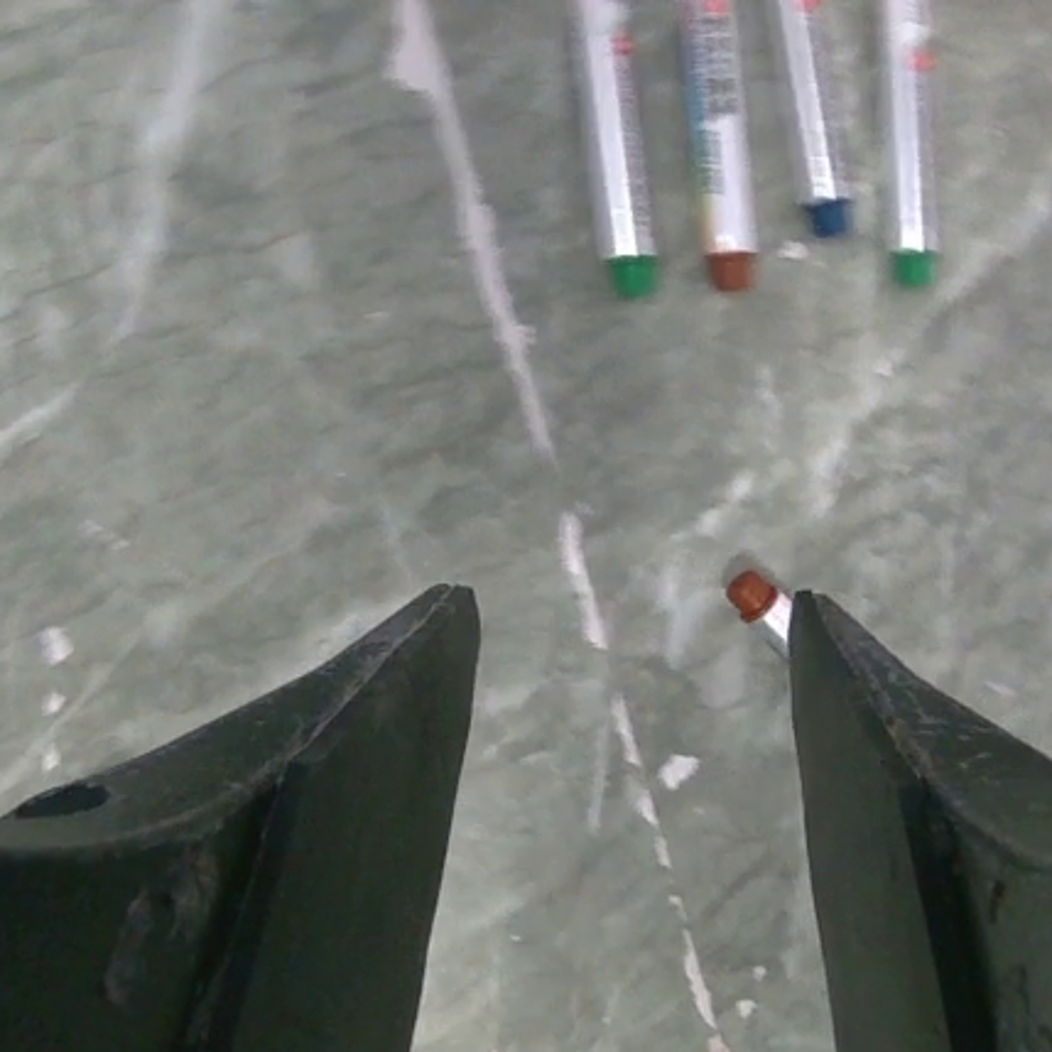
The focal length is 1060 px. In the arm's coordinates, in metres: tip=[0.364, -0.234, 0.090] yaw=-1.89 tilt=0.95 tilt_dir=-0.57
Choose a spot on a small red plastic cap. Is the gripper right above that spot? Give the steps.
Small red plastic cap: pixel (754, 592)
Going straight down, the gripper lands at: (524, 576)
Offset right in the picture ≈ 0.053 m
Offset up in the picture ≈ -0.005 m
Picture right, in the arm's axes = (cos(yaw), sin(yaw)) = (cos(-1.89), sin(-1.89)) = (-0.314, -0.949)
Picture up, in the arm's axes = (-sin(yaw), cos(yaw)) = (0.949, -0.314)
Move = offset right × picture right + offset up × picture up = 0.053 × (-0.314, -0.949) + (-0.005) × (0.949, -0.314) = (-0.021, -0.049) m
Goal = tip + move = (0.364, -0.234) + (-0.021, -0.049) = (0.343, -0.283) m
Distance to move = √((-0.021)² + (-0.049)²) = 0.053 m
Lined up (within 0.02 m)? 0.053 ≥ 0.02, so no
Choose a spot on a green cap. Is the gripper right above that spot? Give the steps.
Green cap: pixel (631, 270)
Going straight down, the gripper lands at: (524, 576)
Offset right in the picture ≈ 0.019 m
Offset up in the picture ≈ 0.065 m
Picture right, in the arm's axes = (cos(yaw), sin(yaw)) = (cos(-1.89), sin(-1.89)) = (-0.314, -0.949)
Picture up, in the arm's axes = (-sin(yaw), cos(yaw)) = (0.949, -0.314)
Move = offset right × picture right + offset up × picture up = 0.019 × (-0.314, -0.949) + 0.065 × (0.949, -0.314) = (0.056, -0.038) m
Goal = tip + move = (0.364, -0.234) + (0.056, -0.038) = (0.420, -0.272) m
Distance to move = √(0.056² + (-0.038)²) = 0.068 m
Lined up (within 0.02 m)? 0.068 ≥ 0.02, so no
